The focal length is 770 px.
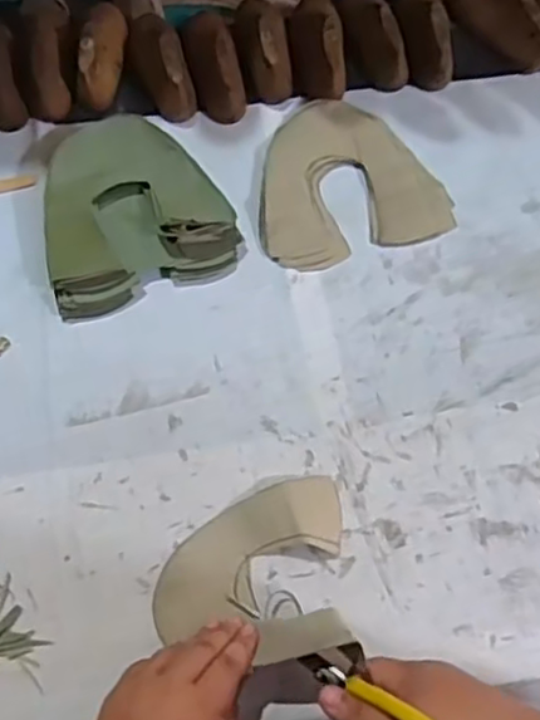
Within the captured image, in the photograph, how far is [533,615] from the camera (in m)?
0.57

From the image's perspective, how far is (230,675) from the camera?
48.5cm

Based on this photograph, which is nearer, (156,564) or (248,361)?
(156,564)

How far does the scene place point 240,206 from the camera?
28.40 inches

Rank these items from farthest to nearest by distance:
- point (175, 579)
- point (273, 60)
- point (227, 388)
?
point (273, 60) > point (227, 388) > point (175, 579)

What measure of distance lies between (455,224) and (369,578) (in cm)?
33.9

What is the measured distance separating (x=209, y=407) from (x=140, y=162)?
0.787ft

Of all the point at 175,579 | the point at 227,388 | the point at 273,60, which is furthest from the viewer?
the point at 273,60

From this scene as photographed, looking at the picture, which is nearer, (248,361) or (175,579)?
(175,579)

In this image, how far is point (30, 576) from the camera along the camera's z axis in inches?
22.71

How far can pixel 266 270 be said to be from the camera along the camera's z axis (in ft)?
2.28

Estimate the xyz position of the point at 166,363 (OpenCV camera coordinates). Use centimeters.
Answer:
(-8.9, 0.3, 65.5)

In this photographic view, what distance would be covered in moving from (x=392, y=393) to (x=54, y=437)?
28.4 centimetres

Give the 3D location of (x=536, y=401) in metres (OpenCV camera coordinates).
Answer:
(0.222, 0.035, 0.650)

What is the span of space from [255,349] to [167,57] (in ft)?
0.99

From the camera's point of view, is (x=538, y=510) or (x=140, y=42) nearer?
(x=538, y=510)

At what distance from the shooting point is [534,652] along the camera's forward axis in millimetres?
563

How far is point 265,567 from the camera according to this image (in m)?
0.58

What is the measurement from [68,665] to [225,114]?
52.1 centimetres

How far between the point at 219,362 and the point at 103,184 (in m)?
0.20

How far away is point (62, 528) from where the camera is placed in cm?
59.3

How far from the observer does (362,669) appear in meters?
0.52

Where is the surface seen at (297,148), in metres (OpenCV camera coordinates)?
(0.025, -0.201, 0.735)
